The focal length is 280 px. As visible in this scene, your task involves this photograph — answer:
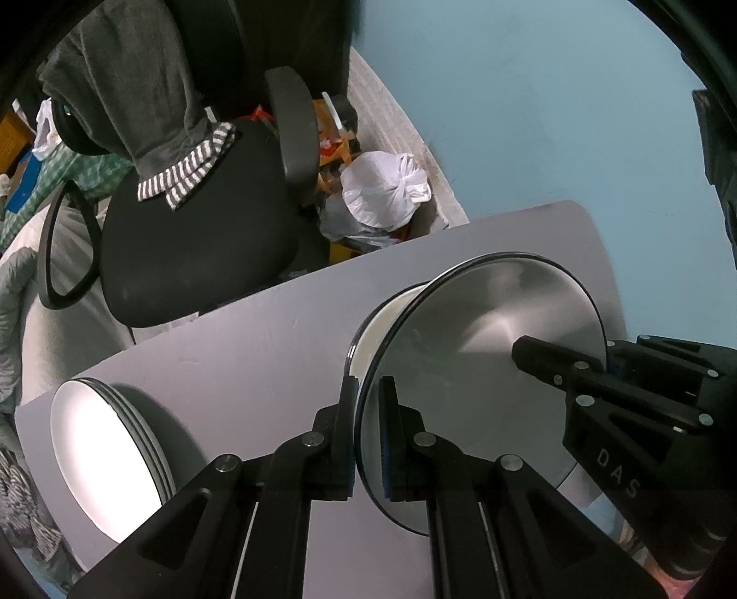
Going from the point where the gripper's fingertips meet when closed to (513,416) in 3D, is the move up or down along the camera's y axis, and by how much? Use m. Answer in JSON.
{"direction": "down", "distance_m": 0.022}

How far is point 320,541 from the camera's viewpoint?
0.618ft

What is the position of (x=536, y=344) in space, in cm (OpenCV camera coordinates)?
(8.0, 1.6, 11.6)

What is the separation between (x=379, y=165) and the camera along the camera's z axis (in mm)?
561

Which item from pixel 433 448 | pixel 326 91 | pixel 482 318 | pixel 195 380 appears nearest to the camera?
pixel 433 448

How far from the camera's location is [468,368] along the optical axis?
134mm

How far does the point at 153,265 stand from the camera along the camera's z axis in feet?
1.343

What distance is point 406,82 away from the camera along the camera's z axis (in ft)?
1.537

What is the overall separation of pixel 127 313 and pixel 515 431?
2.025ft

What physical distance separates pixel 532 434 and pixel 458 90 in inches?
19.79

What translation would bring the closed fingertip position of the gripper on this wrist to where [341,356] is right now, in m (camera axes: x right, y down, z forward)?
(-0.019, 0.000, 0.078)

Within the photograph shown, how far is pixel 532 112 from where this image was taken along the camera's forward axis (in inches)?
9.88

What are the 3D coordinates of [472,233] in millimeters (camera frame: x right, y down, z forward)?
(93, -68, 231)

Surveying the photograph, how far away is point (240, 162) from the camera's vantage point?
0.442 metres

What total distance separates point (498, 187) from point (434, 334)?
15.44 inches

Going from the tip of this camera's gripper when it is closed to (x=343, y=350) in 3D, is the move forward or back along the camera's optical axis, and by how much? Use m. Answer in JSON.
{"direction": "forward", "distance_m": 0.079}

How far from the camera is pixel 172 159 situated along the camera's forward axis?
0.411 m

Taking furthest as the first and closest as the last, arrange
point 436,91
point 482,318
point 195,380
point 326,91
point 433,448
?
point 326,91 → point 436,91 → point 195,380 → point 482,318 → point 433,448

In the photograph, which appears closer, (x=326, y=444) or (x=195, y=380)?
(x=326, y=444)

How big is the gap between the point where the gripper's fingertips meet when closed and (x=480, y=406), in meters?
0.062

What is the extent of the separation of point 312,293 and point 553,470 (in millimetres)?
199

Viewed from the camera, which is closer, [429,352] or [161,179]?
[429,352]

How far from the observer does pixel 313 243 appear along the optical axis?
2.438 ft

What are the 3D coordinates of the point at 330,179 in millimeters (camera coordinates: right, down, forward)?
(-93, -334, 657)

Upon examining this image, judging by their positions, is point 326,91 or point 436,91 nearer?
point 436,91

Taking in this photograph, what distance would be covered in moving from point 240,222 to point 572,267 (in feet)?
1.596

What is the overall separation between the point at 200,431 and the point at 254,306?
0.387ft
